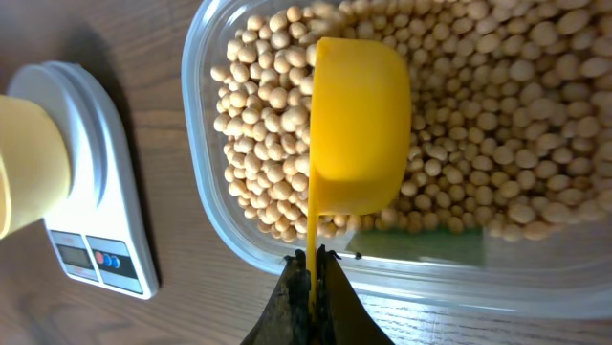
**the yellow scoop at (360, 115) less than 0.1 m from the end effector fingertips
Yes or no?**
Yes.

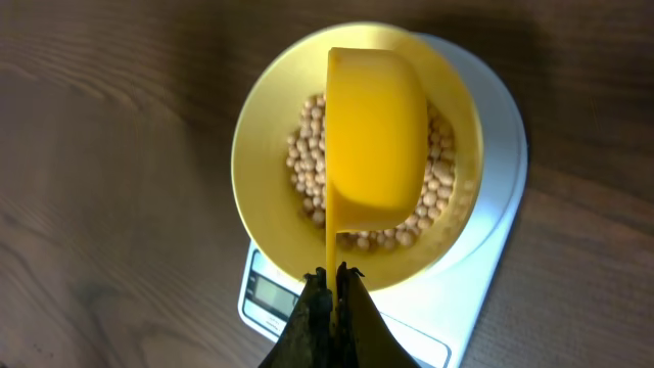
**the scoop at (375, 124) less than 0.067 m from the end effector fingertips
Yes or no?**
Yes.

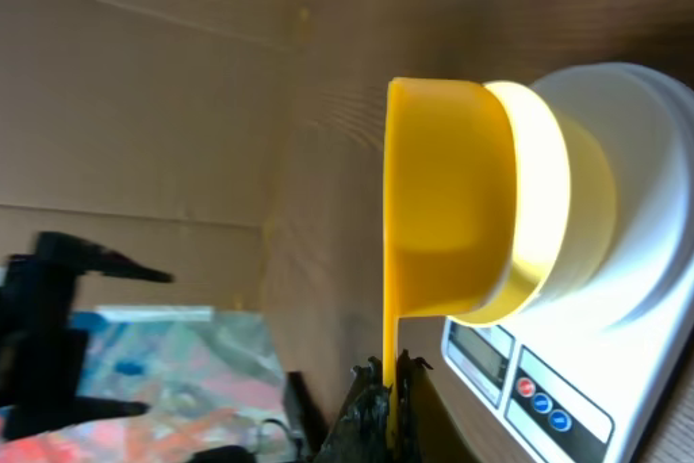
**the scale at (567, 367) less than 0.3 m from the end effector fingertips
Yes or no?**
Yes.

